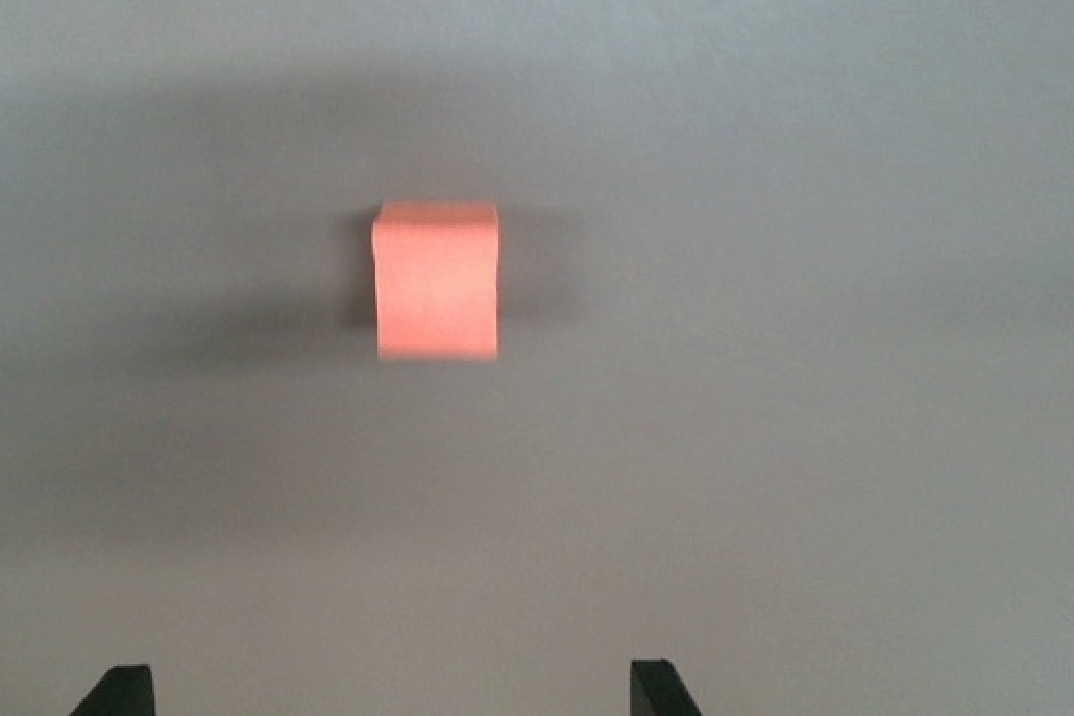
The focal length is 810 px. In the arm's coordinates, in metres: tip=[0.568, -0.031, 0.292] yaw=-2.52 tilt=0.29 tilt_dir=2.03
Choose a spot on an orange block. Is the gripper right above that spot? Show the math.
Orange block: at (434, 251)
Spot straight below the gripper: (443, 306)
Gap right in the picture ≈ -0.004 m
Gap up in the picture ≈ 0.026 m
Picture right, in the arm's axes = (cos(yaw), sin(yaw)) = (cos(-2.52), sin(-2.52)) = (-0.813, -0.582)
Picture up, in the arm's axes = (-sin(yaw), cos(yaw)) = (0.582, -0.813)
Move = gap right · picture right + gap up · picture up = -0.004 · (-0.813, -0.582) + 0.026 · (0.582, -0.813) = (0.018, -0.019) m
Goal = tip + move = (0.568, -0.031) + (0.018, -0.019) = (0.586, -0.050) m
Distance to move = √(0.018² + (-0.019)²) = 0.026 m
Lined up (within 0.02 m)? 0.026 ≥ 0.02, so no
